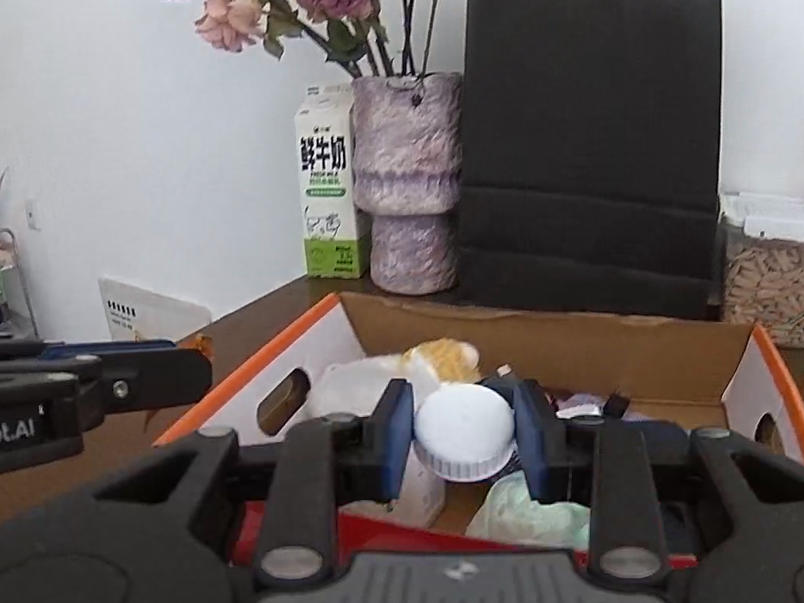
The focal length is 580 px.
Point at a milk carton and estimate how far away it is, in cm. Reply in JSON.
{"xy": [335, 227], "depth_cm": 68.7}
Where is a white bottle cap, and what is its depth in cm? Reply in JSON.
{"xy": [464, 423], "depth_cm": 12.3}
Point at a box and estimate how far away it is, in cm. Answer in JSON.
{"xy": [696, 374], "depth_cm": 40.3}
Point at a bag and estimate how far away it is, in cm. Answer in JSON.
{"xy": [589, 91], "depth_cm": 50.5}
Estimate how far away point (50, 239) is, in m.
1.252
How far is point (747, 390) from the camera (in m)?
0.359
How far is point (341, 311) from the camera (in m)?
0.453
